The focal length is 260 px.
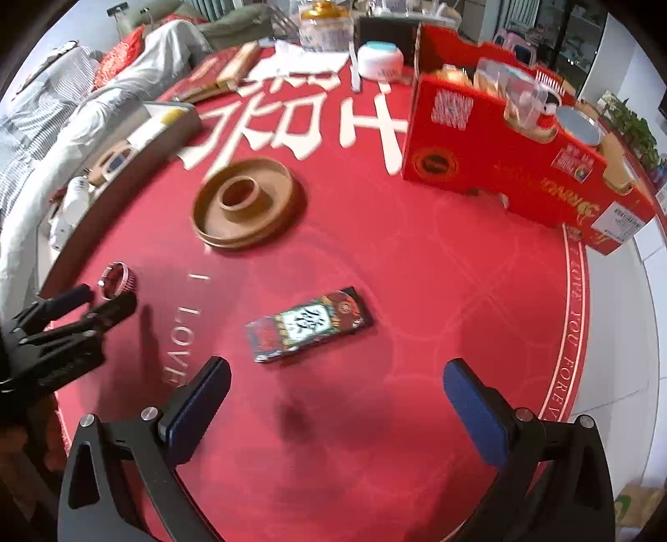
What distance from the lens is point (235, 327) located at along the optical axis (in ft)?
0.489

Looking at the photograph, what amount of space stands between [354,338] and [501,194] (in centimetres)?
15.7

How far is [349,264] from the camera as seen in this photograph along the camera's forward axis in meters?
0.161

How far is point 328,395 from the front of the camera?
0.133 meters

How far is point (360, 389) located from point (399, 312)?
0.050 metres

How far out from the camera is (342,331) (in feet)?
0.444

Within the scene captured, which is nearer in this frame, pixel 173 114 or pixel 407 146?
pixel 407 146

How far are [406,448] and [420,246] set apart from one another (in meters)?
0.127

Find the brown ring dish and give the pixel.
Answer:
[249,204]

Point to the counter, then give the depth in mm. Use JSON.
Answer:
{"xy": [438, 259], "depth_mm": 160}

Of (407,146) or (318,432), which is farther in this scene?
(407,146)

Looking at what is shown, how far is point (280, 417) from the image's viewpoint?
0.422 feet

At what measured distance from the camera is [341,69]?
284mm

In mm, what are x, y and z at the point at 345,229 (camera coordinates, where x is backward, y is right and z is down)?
(-172, 6, -38)

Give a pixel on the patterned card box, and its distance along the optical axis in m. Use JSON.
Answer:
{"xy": [309, 325], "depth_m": 0.137}

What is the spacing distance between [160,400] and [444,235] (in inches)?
8.96

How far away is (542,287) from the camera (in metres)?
0.148

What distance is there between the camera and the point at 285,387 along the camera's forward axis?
0.135 m

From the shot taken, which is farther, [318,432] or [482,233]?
[482,233]

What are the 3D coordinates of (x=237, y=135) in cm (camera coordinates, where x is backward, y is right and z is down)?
(-22.5, -10.5, -15.8)
